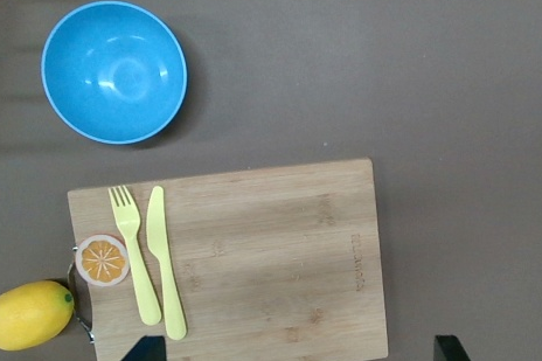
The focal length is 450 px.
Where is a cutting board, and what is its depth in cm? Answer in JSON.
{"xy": [275, 250], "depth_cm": 50.4}
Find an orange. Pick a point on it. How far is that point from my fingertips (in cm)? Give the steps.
Where the fingertips would meet: pixel (301, 345), depth ≈ 16.4 cm
Orange: pixel (101, 259), depth ≈ 48.5 cm
Ahead = object depth - fingertip depth = 48.5 - 16.4 = 32.1 cm
Right of the fingertips ≈ -23.6 cm
Down from the fingertips ≈ 3.0 cm
Total distance = √(ahead² + right² + down²) = √(32.1² + (-23.6)² + 3.0²) = 40.0 cm
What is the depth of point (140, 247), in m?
0.488
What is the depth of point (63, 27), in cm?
42.0
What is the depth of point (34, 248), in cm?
49.4
